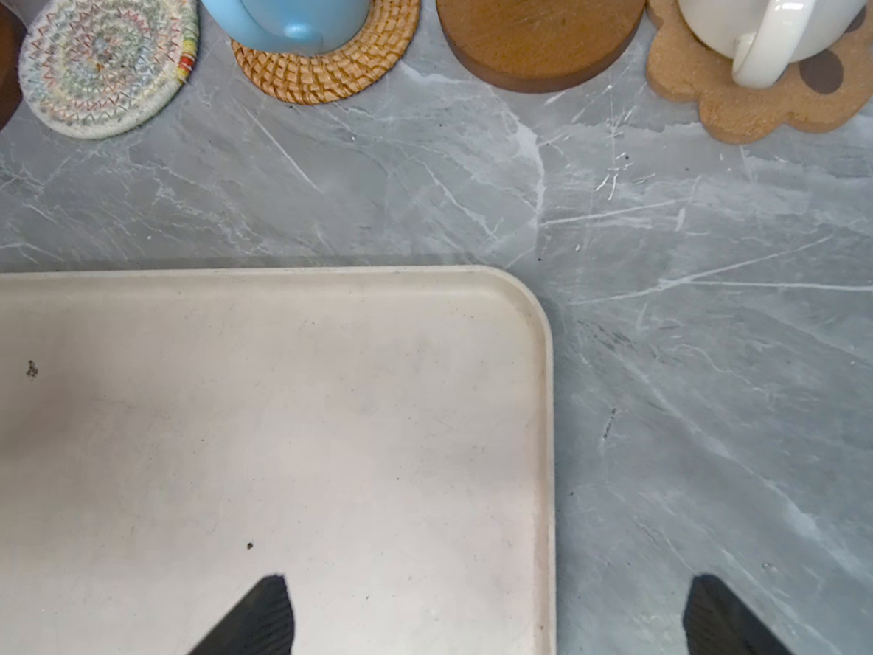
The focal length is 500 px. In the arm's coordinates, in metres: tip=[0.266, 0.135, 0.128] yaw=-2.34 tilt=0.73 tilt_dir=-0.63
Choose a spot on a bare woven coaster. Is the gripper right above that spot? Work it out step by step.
Bare woven coaster: pixel (108, 50)
Spot straight below the gripper: (524, 524)
Offset right in the picture ≈ -0.230 m
Offset up in the picture ≈ 0.231 m
Picture right, in the arm's axes = (cos(yaw), sin(yaw)) = (cos(-2.34), sin(-2.34)) = (-0.696, -0.718)
Picture up, in the arm's axes = (-sin(yaw), cos(yaw)) = (0.718, -0.696)
Move = offset right × picture right + offset up × picture up = -0.230 × (-0.696, -0.718) + 0.231 × (0.718, -0.696) = (0.326, 0.004) m
Target = tip + move = (0.266, 0.135) + (0.326, 0.004) = (0.592, 0.139) m
Distance to move = √(0.326² + 0.004²) = 0.326 m
Lined up (within 0.02 m)? 0.326 ≥ 0.02, so no
